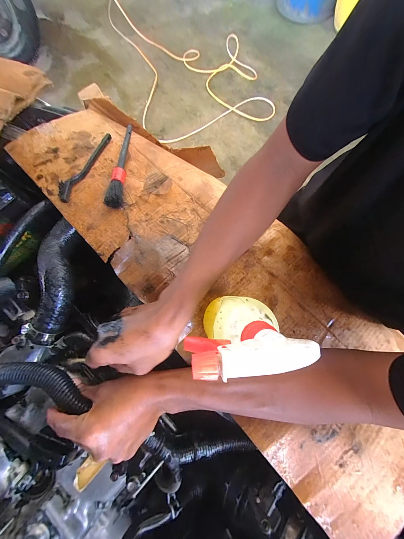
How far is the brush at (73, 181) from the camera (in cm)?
38.5
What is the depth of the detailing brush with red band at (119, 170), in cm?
40.3
